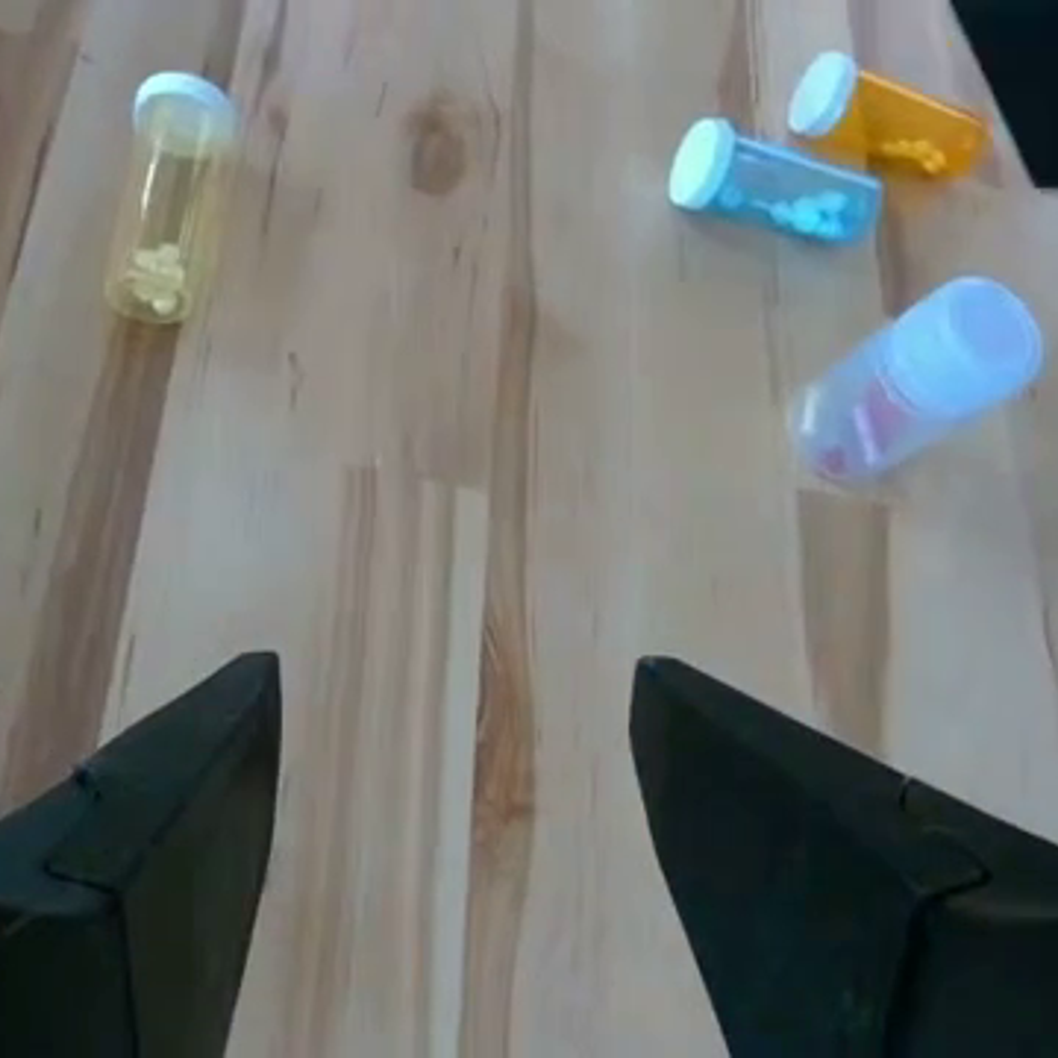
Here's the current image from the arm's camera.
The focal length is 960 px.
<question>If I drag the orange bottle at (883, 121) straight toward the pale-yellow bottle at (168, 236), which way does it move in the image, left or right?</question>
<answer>left</answer>
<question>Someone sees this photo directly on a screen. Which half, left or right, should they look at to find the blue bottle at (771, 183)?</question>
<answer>right</answer>
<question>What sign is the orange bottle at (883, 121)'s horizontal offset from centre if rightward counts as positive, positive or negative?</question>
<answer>positive</answer>
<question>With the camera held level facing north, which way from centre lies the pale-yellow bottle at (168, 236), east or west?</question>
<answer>west</answer>
